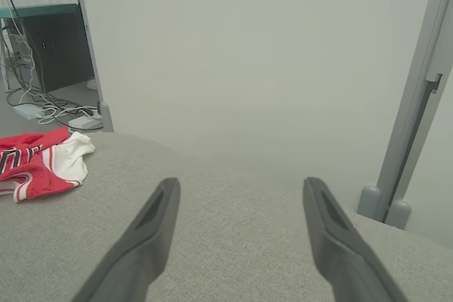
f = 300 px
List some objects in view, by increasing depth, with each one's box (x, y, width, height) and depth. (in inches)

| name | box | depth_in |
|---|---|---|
| white power strip | [68, 113, 35, 17] | 62.4 |
| white power strip | [13, 104, 32, 16] | 65.3 |

